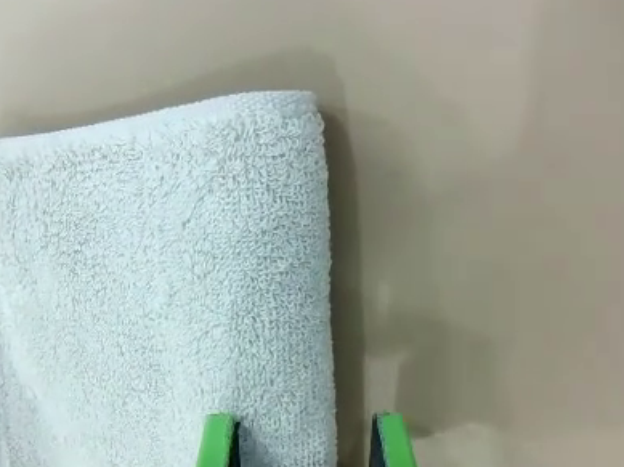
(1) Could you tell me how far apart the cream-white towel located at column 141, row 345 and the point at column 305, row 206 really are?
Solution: 6.5 cm
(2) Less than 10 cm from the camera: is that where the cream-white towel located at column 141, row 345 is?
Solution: no
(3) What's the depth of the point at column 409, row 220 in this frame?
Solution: 14.7 cm
